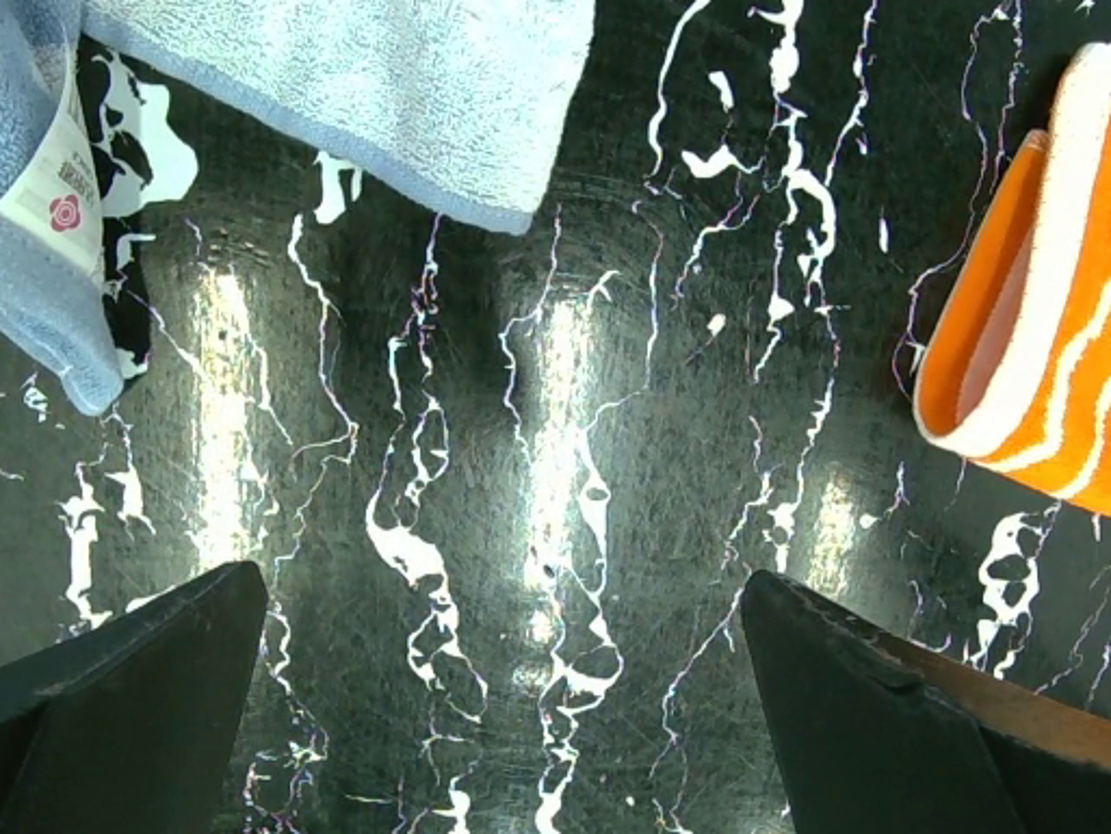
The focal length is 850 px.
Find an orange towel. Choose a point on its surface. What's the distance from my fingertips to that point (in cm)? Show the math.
Where the fingertips would meet: at (503, 590), depth ~ 14.9 cm
Orange towel: at (1062, 369), depth ~ 25.5 cm
Forward = object depth - fingertip depth = 25.5 - 14.9 = 10.6 cm
Right of the fingertips ~ 16.9 cm
Down from the fingertips ~ -5.3 cm
Total distance = sqrt(forward**2 + right**2 + down**2) = sqrt(10.6**2 + 16.9**2 + (-5.3)**2) = 20.6 cm
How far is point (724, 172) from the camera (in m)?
0.25
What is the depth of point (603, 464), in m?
0.27
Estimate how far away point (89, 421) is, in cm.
24.9
